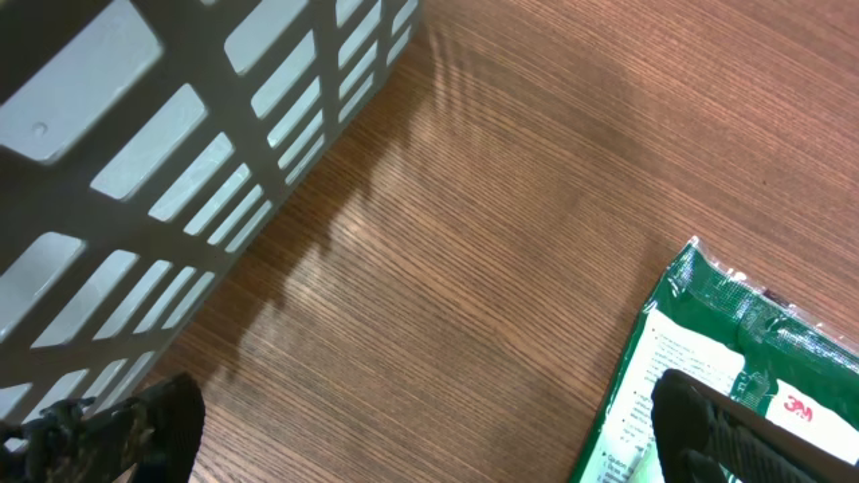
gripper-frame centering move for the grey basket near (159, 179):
5.8 cm left, 4.3 cm up
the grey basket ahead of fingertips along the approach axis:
1.9 cm
